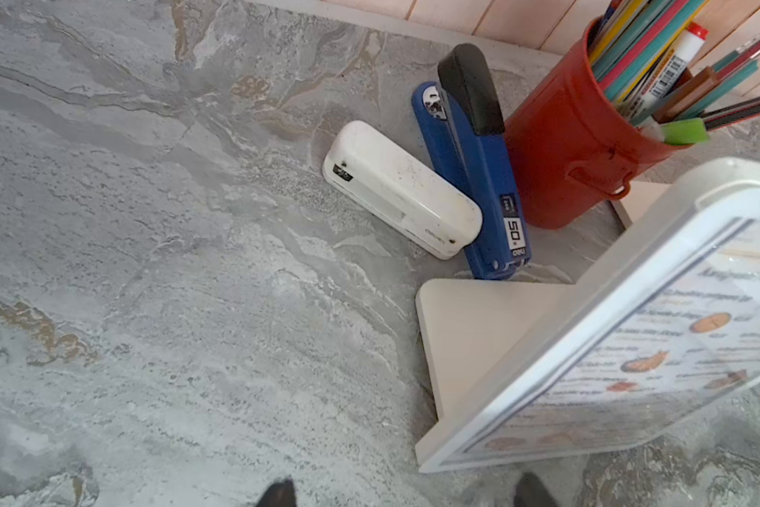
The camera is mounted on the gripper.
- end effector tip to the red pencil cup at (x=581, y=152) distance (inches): 9.9
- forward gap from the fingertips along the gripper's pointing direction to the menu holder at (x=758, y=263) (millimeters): 78
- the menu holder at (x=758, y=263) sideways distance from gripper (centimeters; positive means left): -11.8
